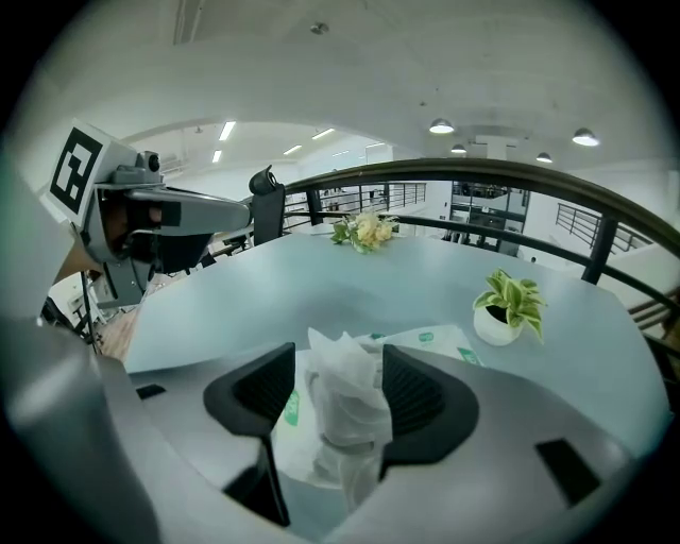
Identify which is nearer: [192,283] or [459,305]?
[459,305]

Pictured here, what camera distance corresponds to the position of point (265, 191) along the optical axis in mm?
1001

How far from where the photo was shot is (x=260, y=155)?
4.543 meters

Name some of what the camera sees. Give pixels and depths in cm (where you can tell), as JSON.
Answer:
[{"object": "crumpled white wipe", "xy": [344, 398]}, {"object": "pack", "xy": [429, 342], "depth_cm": 13.4}]

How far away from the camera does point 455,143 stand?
3.923 meters

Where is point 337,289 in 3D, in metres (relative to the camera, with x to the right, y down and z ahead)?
(-0.007, 0.037, 0.280)

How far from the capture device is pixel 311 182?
875 mm

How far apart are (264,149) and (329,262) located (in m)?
6.345

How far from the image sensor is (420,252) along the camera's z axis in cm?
39.0

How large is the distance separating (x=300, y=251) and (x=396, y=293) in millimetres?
327

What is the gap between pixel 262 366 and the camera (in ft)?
0.207

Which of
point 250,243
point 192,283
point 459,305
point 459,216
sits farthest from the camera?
point 459,216

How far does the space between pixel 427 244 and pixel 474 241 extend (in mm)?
6931

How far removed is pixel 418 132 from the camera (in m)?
3.976

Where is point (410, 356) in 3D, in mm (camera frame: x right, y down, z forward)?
(34, 43, 70)

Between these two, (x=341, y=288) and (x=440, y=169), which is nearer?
(x=341, y=288)

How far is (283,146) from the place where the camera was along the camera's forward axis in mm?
4691

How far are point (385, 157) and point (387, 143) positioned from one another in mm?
821
